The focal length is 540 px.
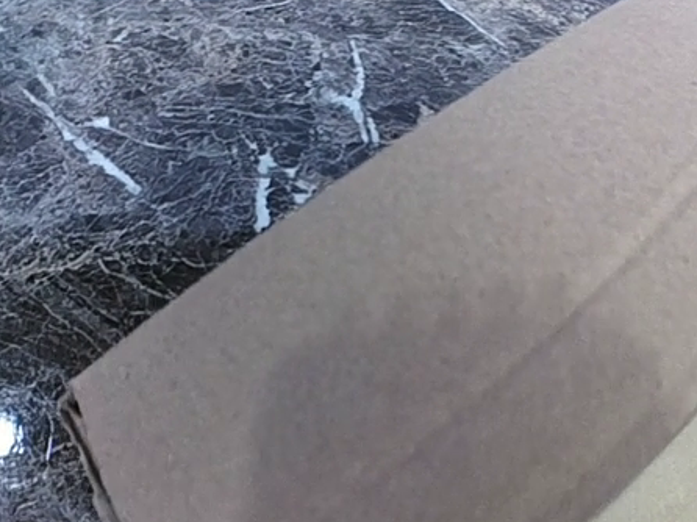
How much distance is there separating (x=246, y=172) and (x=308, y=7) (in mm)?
119

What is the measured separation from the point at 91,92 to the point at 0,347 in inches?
4.80

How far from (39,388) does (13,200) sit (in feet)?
0.261

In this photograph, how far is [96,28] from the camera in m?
0.238

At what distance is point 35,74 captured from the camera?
0.720ft

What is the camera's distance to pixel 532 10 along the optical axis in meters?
0.346

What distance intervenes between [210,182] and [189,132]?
0.028 m

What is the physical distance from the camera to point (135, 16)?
0.248 metres

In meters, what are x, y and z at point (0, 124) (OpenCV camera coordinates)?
(-0.160, -0.062, 0.205)

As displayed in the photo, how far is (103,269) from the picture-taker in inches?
7.74

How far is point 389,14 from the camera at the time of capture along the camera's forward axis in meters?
0.298

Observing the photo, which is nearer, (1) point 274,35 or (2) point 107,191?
(2) point 107,191

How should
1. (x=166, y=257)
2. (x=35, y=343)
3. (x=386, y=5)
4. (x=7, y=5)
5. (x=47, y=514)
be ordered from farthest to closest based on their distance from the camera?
(x=386, y=5), (x=7, y=5), (x=166, y=257), (x=35, y=343), (x=47, y=514)

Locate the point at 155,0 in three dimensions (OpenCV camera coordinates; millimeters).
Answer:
(-106, -140, 255)

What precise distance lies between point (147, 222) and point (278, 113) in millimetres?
82

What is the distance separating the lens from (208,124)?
0.770ft

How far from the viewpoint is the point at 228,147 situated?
0.763 feet

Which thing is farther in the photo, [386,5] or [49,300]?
[386,5]

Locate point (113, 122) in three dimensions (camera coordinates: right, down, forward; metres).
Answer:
(-0.107, -0.062, 0.221)

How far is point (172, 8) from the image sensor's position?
25.6cm

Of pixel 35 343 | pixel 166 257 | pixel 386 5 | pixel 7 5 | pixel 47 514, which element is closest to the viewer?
pixel 47 514

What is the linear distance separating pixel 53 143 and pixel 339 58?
151 millimetres

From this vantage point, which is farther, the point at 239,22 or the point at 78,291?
the point at 239,22
